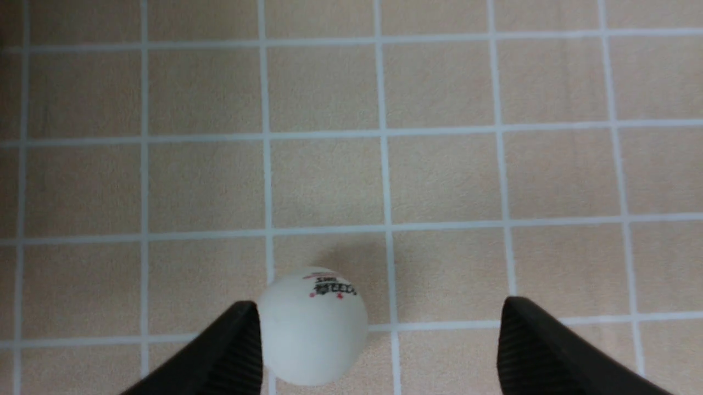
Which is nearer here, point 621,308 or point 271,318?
point 271,318

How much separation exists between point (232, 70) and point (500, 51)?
0.113 metres

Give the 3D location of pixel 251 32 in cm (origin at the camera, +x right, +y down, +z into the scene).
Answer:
(-4.6, -7.2, 20.7)

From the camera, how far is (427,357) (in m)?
0.195

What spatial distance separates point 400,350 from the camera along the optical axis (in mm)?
194

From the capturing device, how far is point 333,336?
0.523ft

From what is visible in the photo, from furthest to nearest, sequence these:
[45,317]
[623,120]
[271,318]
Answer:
[623,120] → [45,317] → [271,318]

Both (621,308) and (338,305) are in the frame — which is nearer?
(338,305)

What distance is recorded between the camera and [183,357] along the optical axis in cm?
8.8

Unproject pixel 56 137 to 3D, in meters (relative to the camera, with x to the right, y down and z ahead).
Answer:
(-0.120, -0.027, 0.198)

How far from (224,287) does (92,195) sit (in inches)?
2.48

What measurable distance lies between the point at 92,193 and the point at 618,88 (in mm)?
220

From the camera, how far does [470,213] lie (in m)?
0.203

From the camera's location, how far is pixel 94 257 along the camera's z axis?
7.59 inches

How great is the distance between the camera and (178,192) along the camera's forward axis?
0.197m

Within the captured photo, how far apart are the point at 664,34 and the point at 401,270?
155 millimetres

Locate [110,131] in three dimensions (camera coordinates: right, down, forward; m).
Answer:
(-0.100, -0.030, 0.199)

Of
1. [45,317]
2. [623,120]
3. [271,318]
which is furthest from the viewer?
[623,120]

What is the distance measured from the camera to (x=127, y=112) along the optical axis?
7.89 inches

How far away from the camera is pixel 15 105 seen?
0.650ft

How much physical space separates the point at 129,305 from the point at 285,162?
0.266 feet

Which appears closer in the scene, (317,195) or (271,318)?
(271,318)

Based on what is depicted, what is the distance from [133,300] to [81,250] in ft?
0.092
